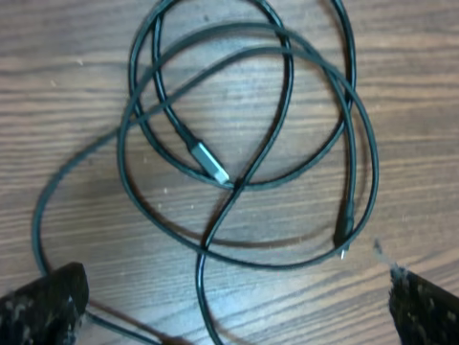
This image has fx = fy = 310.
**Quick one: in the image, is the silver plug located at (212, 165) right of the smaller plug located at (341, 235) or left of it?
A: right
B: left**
B

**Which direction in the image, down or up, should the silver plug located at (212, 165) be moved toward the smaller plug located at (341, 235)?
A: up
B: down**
B

